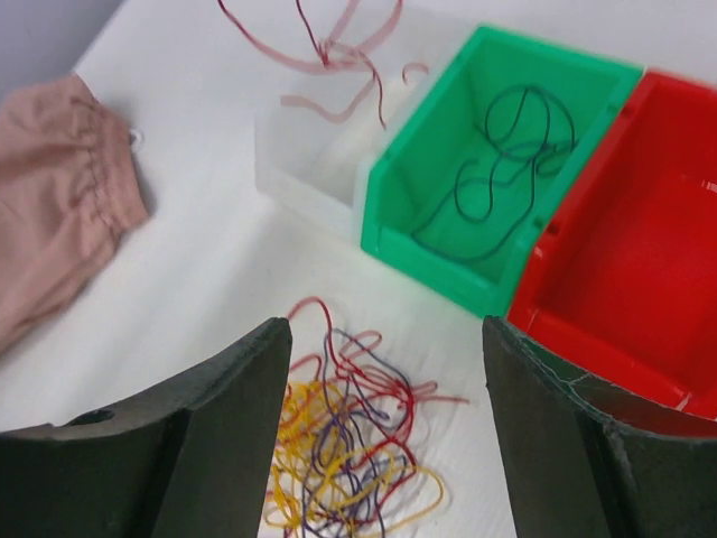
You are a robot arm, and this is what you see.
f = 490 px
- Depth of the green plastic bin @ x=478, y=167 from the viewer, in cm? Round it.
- 39 cm from the camera.
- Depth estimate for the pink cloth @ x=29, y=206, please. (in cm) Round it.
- I'd say 46 cm.
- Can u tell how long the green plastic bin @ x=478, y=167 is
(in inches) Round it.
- Approximately 7 in.
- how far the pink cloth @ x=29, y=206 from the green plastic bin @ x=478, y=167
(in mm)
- Somewhere around 424 mm.
